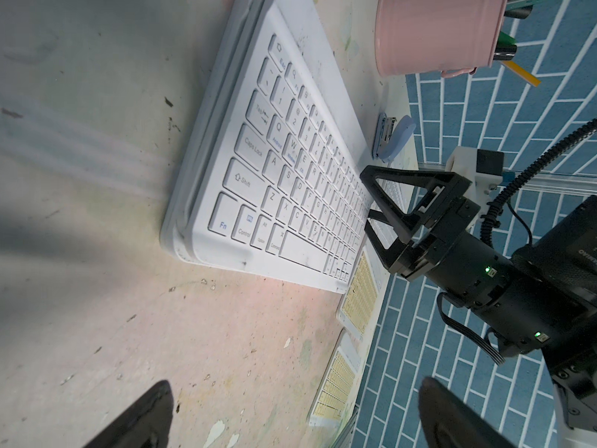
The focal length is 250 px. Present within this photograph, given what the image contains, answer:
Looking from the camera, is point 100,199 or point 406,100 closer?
point 100,199

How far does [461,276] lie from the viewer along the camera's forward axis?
203mm

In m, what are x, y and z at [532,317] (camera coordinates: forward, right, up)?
(0.188, 0.177, -0.066)

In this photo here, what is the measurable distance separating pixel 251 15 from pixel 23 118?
0.102 metres

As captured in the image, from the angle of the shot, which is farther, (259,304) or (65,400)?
(259,304)

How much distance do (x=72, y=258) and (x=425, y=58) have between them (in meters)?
0.348

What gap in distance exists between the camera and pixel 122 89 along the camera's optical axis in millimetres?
101

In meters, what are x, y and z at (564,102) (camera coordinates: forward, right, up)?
(0.432, 0.442, 0.189)

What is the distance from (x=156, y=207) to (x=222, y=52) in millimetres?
80

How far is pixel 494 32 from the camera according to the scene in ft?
0.794

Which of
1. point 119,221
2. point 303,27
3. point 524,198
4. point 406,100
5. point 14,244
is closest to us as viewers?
point 14,244

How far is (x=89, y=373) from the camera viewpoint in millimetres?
107

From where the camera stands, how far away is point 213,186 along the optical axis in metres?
0.117

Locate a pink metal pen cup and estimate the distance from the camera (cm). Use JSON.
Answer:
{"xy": [433, 34], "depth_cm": 26.5}

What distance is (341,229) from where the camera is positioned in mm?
257

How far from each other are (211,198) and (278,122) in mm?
58

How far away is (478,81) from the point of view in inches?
17.33

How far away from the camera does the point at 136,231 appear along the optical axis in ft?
0.374
